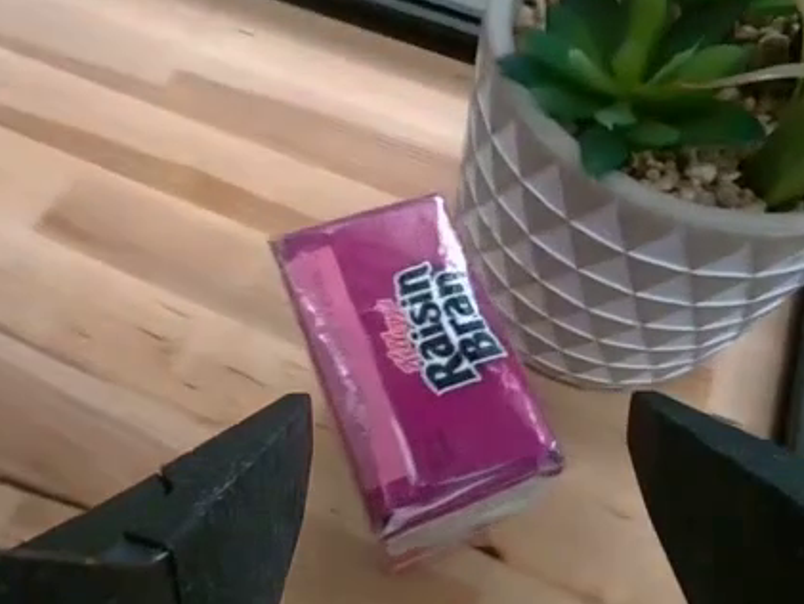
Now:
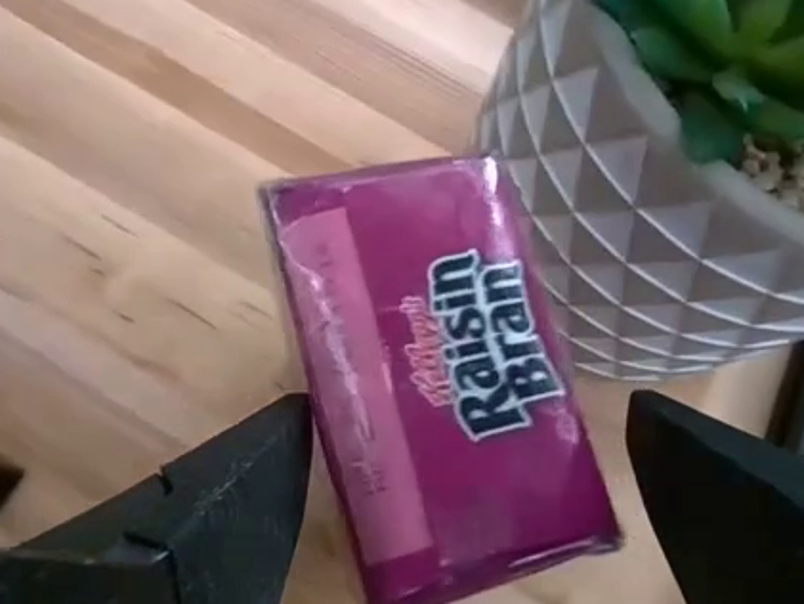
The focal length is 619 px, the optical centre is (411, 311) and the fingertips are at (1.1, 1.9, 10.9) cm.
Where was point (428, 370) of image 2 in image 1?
[400, 348]
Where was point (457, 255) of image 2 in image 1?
[416, 266]
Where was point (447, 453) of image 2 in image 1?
[419, 406]
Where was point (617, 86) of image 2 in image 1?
[529, 131]
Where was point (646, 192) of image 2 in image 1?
[571, 206]
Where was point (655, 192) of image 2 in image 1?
[576, 205]
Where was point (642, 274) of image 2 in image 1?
[592, 276]
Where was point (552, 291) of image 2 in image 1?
[531, 306]
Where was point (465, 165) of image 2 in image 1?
[419, 203]
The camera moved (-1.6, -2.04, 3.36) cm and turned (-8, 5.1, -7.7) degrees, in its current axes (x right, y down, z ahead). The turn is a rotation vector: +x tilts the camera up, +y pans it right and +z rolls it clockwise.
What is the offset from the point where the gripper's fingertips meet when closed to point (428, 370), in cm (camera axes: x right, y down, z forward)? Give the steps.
Match in image 1: (400, 348)
Lens distortion: small
With the camera's turn undone = (400, 348) rotated by (8, -5.1, 7.7) degrees = (346, 256)
Disparity in y = 256 − 370 = -114 px
Pixels from centre = 256 − 311 = -55 px
Depth = (focal length × move down − pixels from centre × move ahead) / disparity = (619 × (-2.04) − (-55) × 3.36) / (-114) = (-1262.76 − (-184.8)) / (-114) = -1077.96 / (-114) = 9.5 cm
Right of the camera = (x − centre x) × depth / focal length = (428 − 411) × 9.5 / 619 = 0.3 cm
Down from the camera = (y − centre y) × depth / focal length = (370 − 311) × 9.5 / 619 = 0.9 cm
Offset = (right, down, depth) − fingertips = (0.3, 0.9, 9.5) − (1.1, 1.9, 10.9) = (-0.8, -1.0, -1.4) cm
Would closing now pinch that exact spot? maybe
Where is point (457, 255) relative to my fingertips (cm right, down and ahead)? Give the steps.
Match in image 1: (416, 266)
Lens distortion: small
With the camera's turn undone = (416, 266) rotated by (8, -5.1, 7.7) degrees = (372, 175)
Disparity in x = 372 − 457 = -85 px
Pixels from centre = 372 − 411 = -39 px
Depth = (focal length × move right − pixels from centre × move ahead) / disparity = (619 × (-1.6) − (-39) × 3.36) / (-85) = (-990.4 − (-131.04)) / (-85) = -859.36 / (-85) = 10.1 cm
Right of the camera = (x − centre x) × depth / focal length = (457 − 411) × 10.1 / 619 = 0.8 cm
Down from the camera = (y − centre y) × depth / focal length = (255 − 311) × 10.1 / 619 = -0.9 cm
Offset = (right, down, depth) − fingertips = (0.8, -0.9, 10.1) − (1.1, 1.9, 10.9) = (-0.3, -2.8, -0.8) cm
Would closing now pinch that exact spot? no
